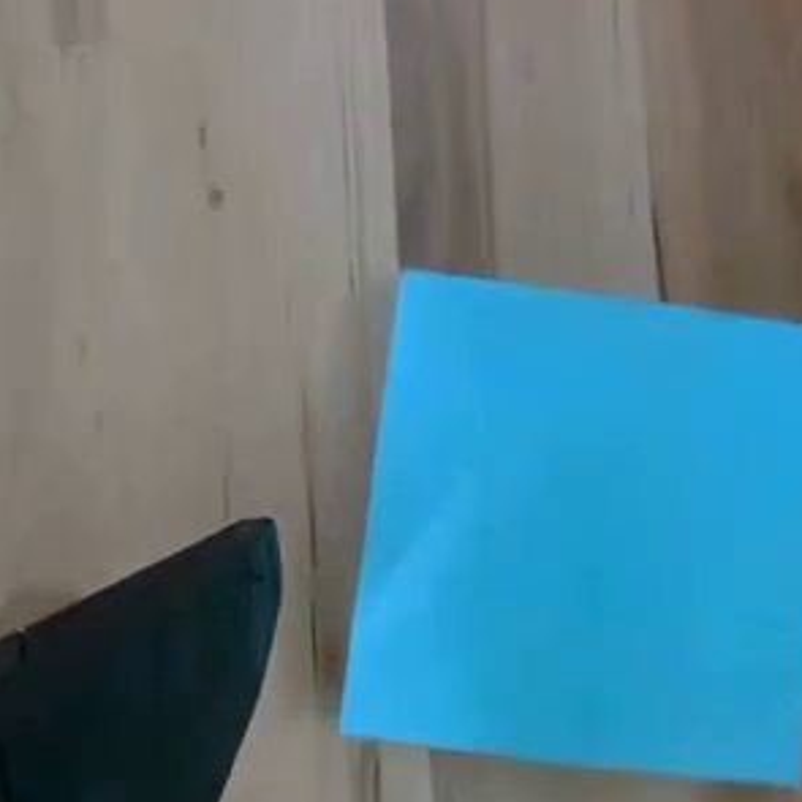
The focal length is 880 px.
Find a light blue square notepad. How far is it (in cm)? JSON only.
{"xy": [599, 550], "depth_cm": 13.8}
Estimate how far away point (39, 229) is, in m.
0.147
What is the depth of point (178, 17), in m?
0.149
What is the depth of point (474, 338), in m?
0.139
